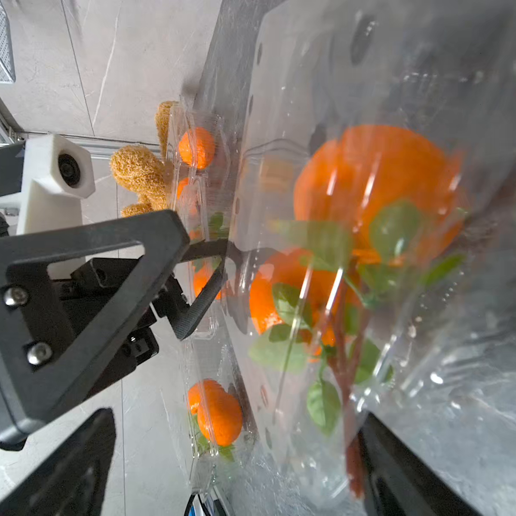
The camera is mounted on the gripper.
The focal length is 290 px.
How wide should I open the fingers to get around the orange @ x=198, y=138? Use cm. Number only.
5.1
